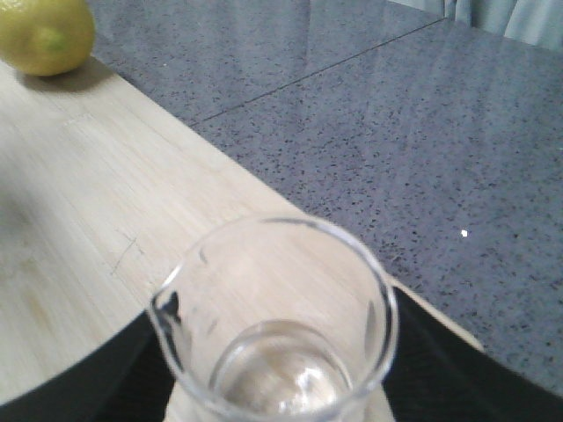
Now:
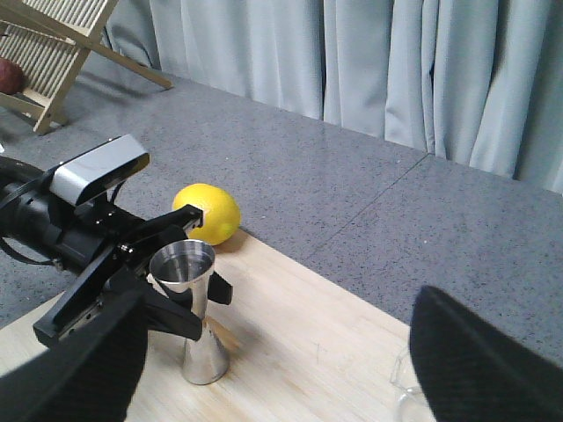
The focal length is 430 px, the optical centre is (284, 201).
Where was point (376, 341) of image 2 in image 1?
[250, 247]
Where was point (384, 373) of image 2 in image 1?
[241, 308]
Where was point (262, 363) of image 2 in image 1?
[5, 259]
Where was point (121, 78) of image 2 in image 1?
out of view
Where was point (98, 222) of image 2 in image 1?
moved
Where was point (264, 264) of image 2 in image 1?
[113, 110]
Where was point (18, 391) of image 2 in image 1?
on the gripper
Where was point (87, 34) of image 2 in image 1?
out of view
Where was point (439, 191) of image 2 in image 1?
[449, 58]
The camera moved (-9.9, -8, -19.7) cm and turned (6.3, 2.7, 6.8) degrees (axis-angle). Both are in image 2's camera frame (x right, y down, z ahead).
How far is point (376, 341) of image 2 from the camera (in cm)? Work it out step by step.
Match in image 1: (250, 247)
Lens distortion: small
Corrected for the turn = (250, 247) rotated by (-6.3, -2.7, -6.8) degrees = (237, 301)
Shift in x = 237 - 376 = -139 px
Pixels from centre = 237 - 284 = -47 px
Depth = (focal length * move right - pixels from centre * move ahead) / shift = (430 * (-9.9) - (-47) * (-19.7)) / (-139) = (-4257 - 925.9) / (-139) = -5182.9 / (-139) = 37.3 cm
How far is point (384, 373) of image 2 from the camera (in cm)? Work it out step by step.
Match in image 1: (241, 308)
Lens distortion: small
Corrected for the turn = (241, 308) rotated by (-6.3, -2.7, -6.8) degrees = (235, 366)
Shift in x = 235 - 384 = -149 px
Pixels from centre = 235 - 284 = -49 px
Depth = (focal length * move right - pixels from centre * move ahead) / shift = (430 * (-9.9) - (-49) * (-19.7)) / (-149) = (-4257 - 965.3) / (-149) = -5222.3 / (-149) = 35.0 cm
